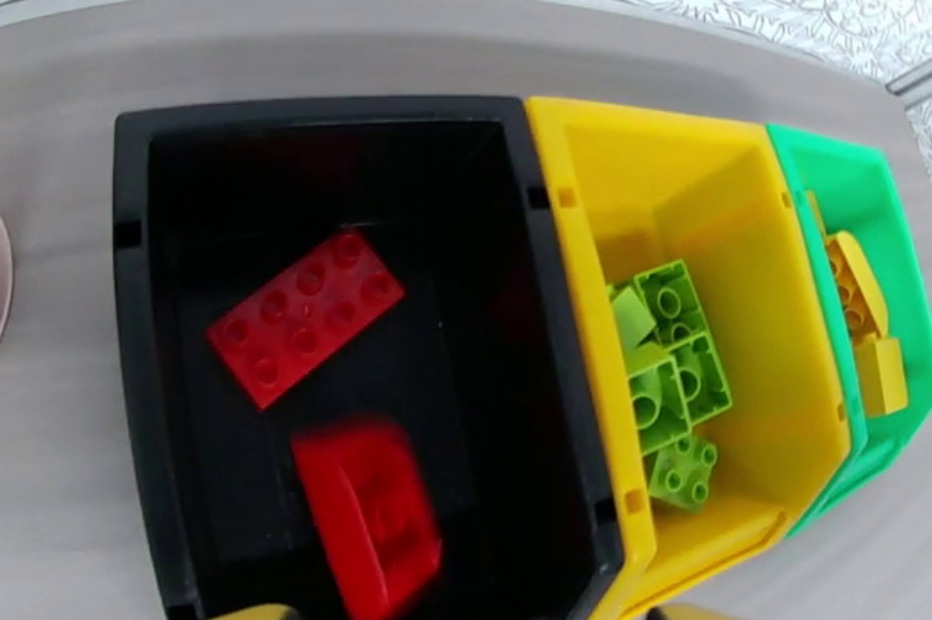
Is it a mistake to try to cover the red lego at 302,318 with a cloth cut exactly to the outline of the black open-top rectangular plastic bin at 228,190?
No.
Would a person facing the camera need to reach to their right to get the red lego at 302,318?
Yes.
